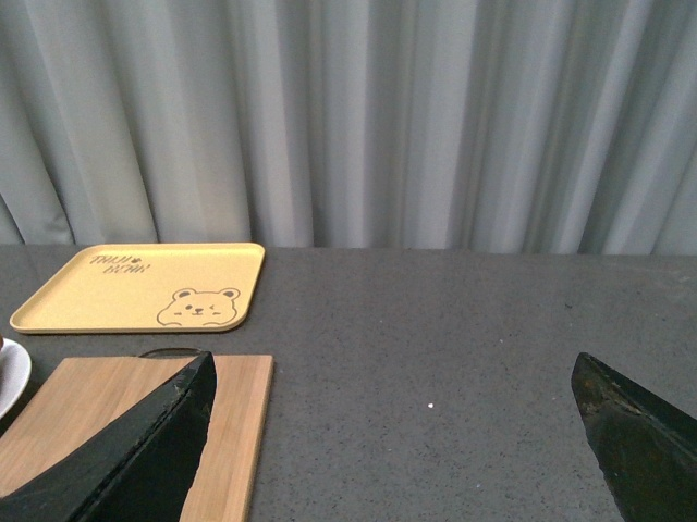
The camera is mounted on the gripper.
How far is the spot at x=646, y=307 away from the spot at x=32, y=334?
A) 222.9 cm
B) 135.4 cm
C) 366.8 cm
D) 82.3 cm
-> D
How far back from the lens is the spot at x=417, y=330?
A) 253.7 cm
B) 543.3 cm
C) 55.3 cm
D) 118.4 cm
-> C
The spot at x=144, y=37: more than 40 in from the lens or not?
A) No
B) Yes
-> A
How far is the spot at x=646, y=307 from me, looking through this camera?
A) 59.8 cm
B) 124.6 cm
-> A
